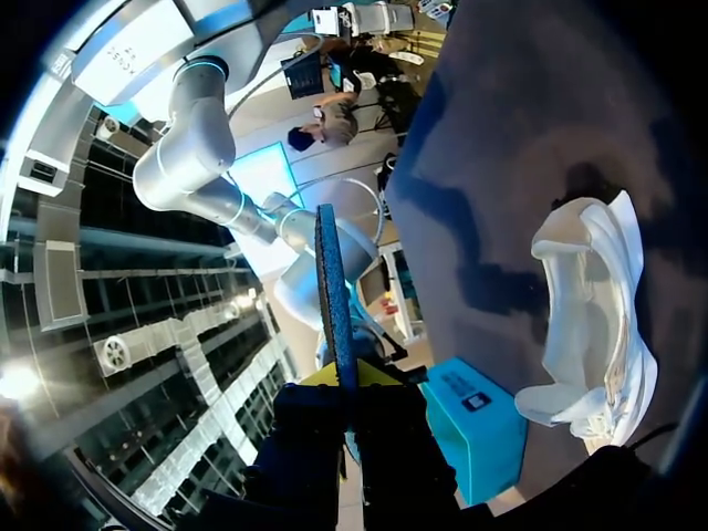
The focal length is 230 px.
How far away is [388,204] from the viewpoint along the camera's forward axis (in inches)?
37.00

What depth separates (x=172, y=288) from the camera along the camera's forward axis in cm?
405.2

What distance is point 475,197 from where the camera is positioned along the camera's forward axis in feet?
1.17

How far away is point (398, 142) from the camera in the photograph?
2.00 meters

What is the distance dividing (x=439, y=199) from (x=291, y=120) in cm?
216.9

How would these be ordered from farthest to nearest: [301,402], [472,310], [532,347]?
[472,310], [532,347], [301,402]

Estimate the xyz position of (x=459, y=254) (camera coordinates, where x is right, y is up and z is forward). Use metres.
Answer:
(0.242, 0.036, 0.487)

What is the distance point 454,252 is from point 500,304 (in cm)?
18.2

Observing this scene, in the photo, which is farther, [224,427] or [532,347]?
[224,427]

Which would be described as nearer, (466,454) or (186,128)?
(186,128)

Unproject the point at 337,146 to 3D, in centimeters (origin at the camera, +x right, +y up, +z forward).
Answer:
(-11.3, 99.8, 168.9)

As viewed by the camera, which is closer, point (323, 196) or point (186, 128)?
point (186, 128)

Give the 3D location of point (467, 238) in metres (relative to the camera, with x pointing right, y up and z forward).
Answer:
(0.233, 0.066, 0.430)

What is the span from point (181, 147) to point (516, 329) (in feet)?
1.99

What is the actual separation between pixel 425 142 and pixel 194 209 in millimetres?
515

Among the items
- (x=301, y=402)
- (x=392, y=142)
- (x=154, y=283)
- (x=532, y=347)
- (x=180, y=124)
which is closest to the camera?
(x=301, y=402)

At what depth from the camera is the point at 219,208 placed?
17.59 inches

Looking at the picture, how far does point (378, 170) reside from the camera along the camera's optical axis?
1884 millimetres

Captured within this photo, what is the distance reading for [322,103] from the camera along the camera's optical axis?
1.54 metres

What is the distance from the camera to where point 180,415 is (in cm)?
312.8

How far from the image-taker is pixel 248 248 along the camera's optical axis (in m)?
1.80

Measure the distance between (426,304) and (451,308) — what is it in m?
0.24

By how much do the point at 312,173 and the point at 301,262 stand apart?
1931mm
